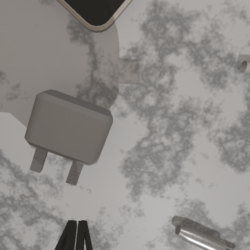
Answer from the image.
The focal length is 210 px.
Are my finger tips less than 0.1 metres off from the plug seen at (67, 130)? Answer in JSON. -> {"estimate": true}
